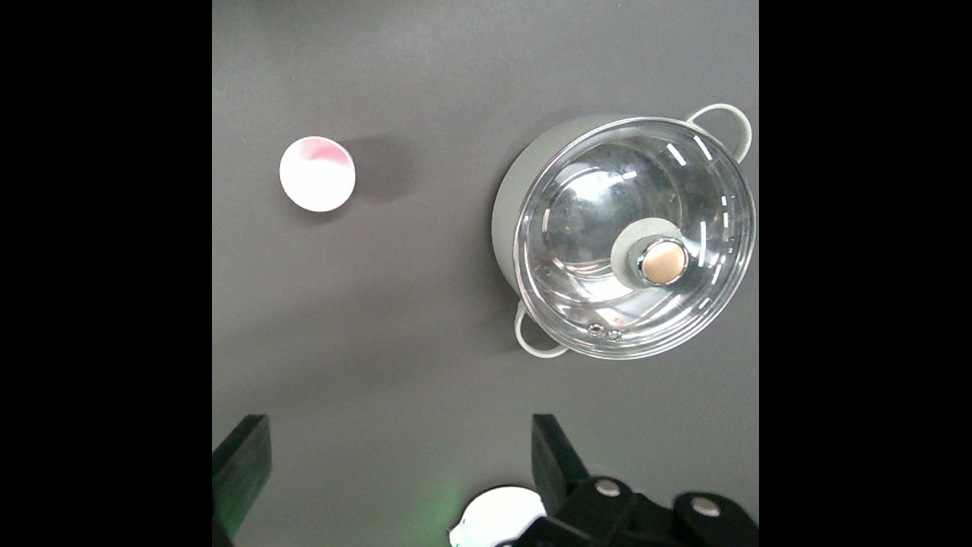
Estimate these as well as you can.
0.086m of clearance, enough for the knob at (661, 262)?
Yes
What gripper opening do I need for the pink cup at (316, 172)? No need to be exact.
0.09m
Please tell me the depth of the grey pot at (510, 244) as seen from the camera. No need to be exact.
0.47m
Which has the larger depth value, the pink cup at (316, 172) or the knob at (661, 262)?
The pink cup
